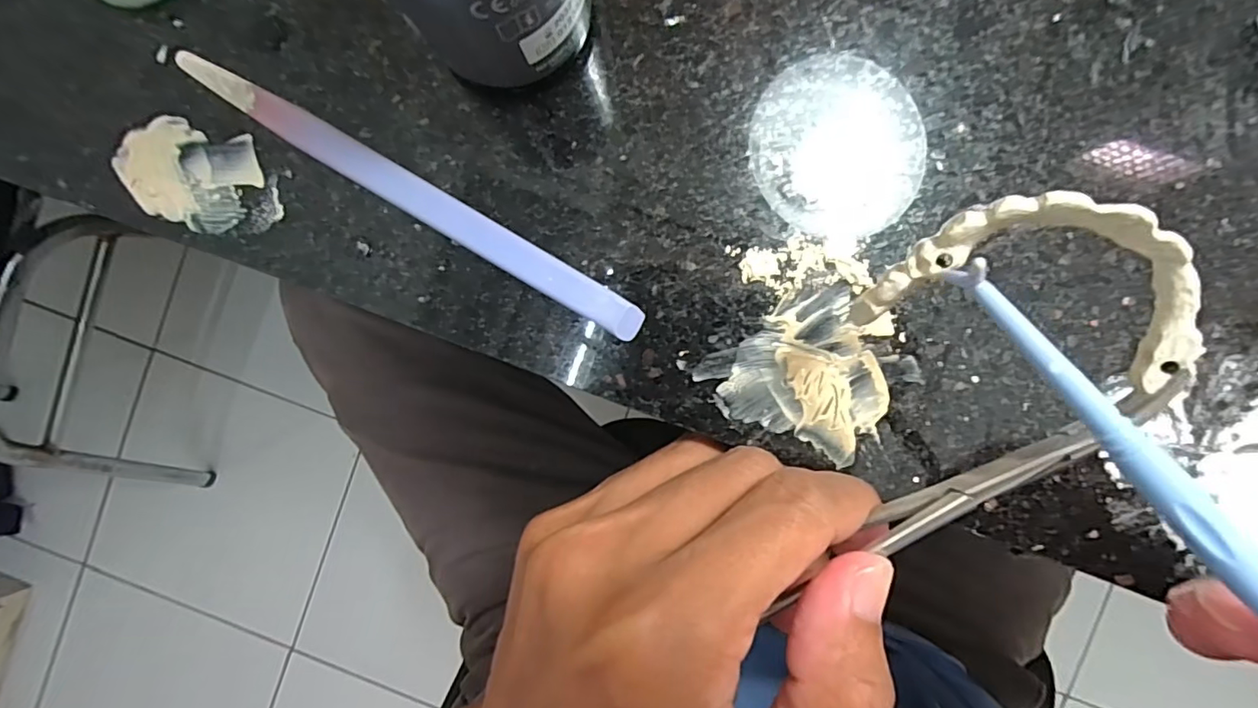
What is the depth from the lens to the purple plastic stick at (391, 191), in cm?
14.8
